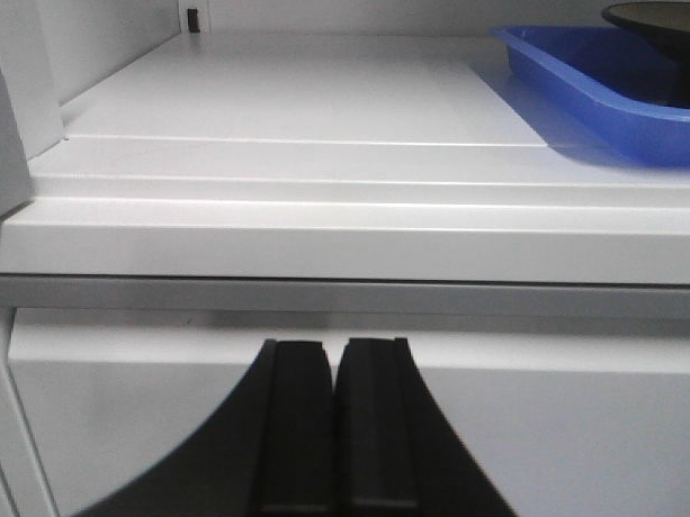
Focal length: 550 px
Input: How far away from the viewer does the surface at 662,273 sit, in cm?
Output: 22.8 centimeters
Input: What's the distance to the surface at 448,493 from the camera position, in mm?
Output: 72 millimeters
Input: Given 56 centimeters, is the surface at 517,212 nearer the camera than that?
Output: yes
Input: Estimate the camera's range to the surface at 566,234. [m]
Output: 0.219 meters
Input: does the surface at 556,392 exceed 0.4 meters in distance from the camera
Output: no
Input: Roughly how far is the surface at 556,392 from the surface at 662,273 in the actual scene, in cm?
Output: 7.0 centimeters
